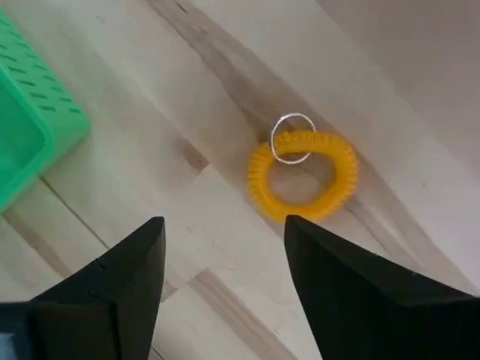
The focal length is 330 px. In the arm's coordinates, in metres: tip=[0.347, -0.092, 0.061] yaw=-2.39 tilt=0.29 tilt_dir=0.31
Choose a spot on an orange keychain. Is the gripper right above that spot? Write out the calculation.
Orange keychain: pixel (302, 174)
Going straight down, the gripper lands at: (253, 186)
Gap right in the picture ≈ 0.024 m
Gap up in the picture ≈ 0.006 m
Picture right, in the arm's axes = (cos(yaw), sin(yaw)) = (cos(-2.39), sin(-2.39)) = (-0.731, -0.683)
Picture up, in the arm's axes = (-sin(yaw), cos(yaw)) = (0.683, -0.731)
Move = gap right × picture right + gap up × picture up = 0.024 × (-0.731, -0.683) + 0.006 × (0.683, -0.731) = (-0.013, -0.021) m
New position = tip + move = (0.347, -0.092) + (-0.013, -0.021) = (0.334, -0.113) m
Distance to move = √((-0.013)² + (-0.021)²) = 0.025 m
Lined up (within 0.02 m)? 0.025 ≥ 0.02, so no
